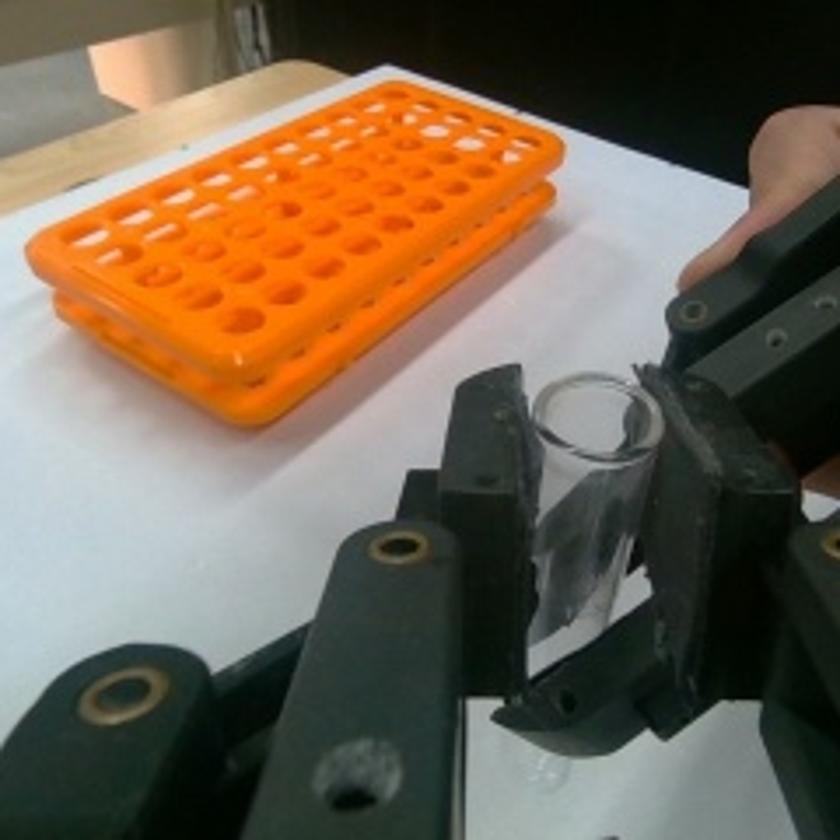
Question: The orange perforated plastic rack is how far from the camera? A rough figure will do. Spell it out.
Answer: Thirty-one centimetres

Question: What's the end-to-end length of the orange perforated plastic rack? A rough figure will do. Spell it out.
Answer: Twenty-four centimetres

